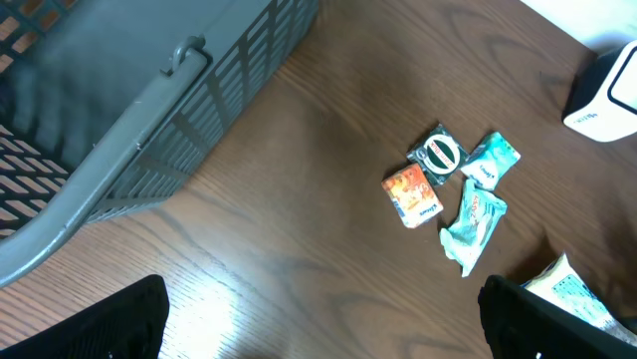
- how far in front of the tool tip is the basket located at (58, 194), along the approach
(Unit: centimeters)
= 5.3
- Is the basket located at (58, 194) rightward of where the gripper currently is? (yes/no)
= No
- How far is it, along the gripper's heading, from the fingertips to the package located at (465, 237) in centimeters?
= 29.1
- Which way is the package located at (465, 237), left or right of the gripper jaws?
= right
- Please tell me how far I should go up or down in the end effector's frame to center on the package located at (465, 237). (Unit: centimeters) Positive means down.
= 19.3
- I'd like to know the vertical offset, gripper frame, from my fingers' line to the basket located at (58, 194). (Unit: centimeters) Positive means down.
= -0.4
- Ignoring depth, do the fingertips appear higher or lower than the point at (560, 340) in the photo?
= Higher
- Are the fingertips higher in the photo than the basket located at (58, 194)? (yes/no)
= No
